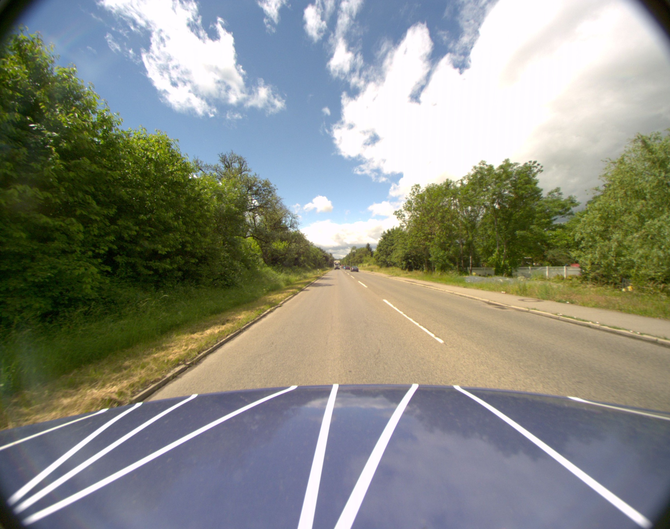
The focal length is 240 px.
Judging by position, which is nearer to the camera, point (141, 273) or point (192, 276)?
point (141, 273)

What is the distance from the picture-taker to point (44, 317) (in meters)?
4.85

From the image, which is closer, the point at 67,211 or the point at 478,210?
the point at 67,211

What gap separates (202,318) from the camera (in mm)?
7479

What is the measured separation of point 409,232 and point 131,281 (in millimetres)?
34715

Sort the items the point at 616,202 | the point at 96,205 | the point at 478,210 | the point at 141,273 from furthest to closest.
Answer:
the point at 478,210 > the point at 616,202 > the point at 141,273 > the point at 96,205

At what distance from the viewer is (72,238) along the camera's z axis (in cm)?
551

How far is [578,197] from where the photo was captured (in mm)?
21312

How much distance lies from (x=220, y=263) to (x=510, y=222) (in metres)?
30.1

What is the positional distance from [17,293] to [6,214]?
5.03 feet

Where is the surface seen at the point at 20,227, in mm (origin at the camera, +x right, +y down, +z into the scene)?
(-6453, -805, 4808)

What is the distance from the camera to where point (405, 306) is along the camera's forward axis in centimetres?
967

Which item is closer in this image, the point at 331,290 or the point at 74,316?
the point at 74,316

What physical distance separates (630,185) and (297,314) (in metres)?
12.5

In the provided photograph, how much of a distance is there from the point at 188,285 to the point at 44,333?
6.06m

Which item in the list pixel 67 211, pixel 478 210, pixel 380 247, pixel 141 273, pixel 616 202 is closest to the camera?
pixel 67 211

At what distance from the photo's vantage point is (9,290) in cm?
461

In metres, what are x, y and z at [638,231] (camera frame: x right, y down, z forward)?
(11.07, -1.32, 8.63)

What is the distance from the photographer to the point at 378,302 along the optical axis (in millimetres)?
10721

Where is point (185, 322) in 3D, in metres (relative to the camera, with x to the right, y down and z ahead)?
(-4.20, 1.55, 6.56)

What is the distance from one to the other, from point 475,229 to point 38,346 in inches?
1584

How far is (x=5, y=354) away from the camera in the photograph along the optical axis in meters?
3.90

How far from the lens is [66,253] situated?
17.7 feet
